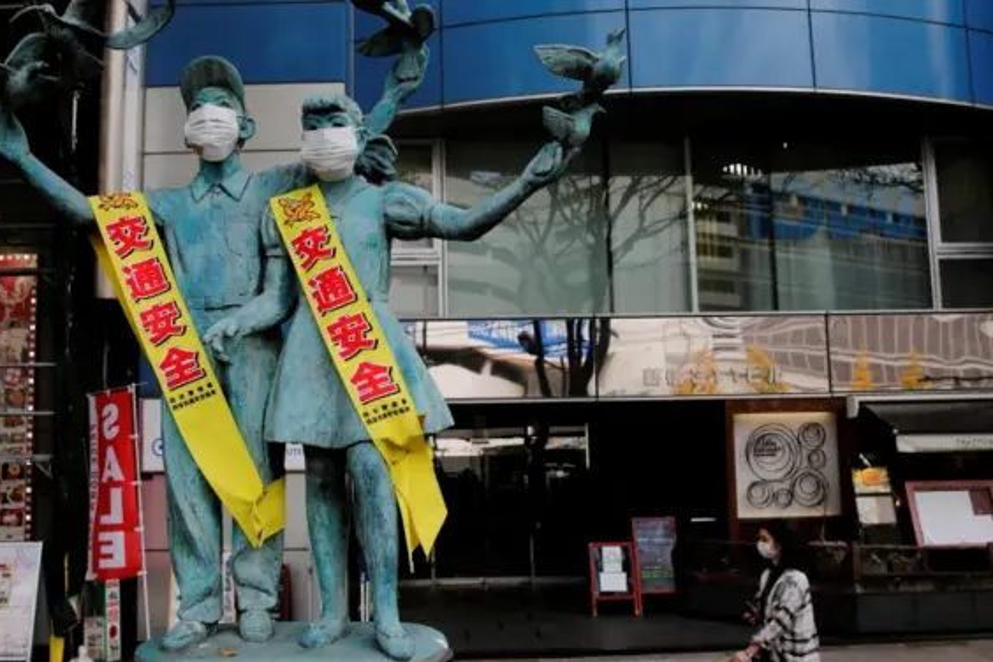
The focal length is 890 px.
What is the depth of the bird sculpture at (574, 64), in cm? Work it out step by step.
Endpoints: (534, 51), (625, 51)
Real size ≈ 33.9 cm
Size in the image = 625 - 534 = 91 px
Depth = focal length * real size / size in the image = 890 * 33.9 / 91 = 331.5 cm
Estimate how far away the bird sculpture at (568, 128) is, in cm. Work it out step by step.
Endpoints: (542, 110), (602, 110)
Real size ≈ 22.7 cm
Size in the image = 602 - 542 = 60 px
Depth = focal length * real size / size in the image = 890 * 22.7 / 60 = 336.7 cm
